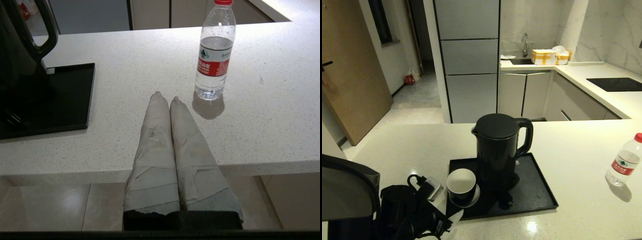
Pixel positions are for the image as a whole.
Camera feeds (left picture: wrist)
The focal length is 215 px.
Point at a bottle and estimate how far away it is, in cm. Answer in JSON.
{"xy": [215, 57], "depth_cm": 39.6}
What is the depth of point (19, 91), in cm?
44.4
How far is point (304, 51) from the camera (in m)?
0.589
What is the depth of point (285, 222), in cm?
95.1
